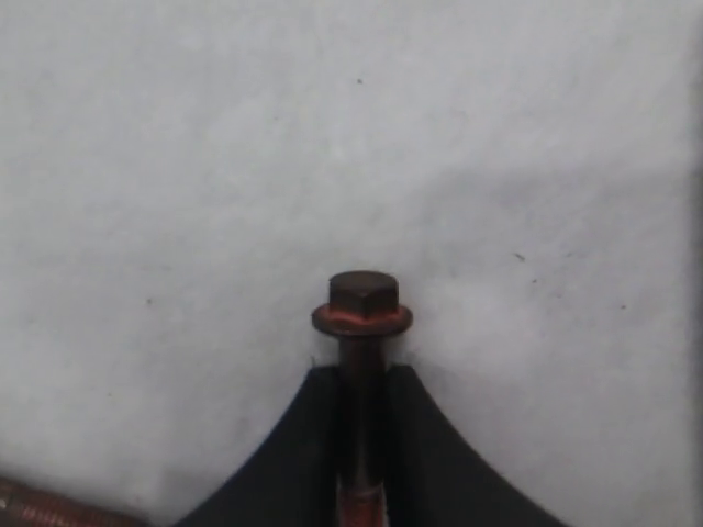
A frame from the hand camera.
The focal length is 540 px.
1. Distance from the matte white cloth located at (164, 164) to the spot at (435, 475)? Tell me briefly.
Straight-line distance, the spot at (435, 475) to the matte white cloth located at (164, 164): 75mm.
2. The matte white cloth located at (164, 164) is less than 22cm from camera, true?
yes
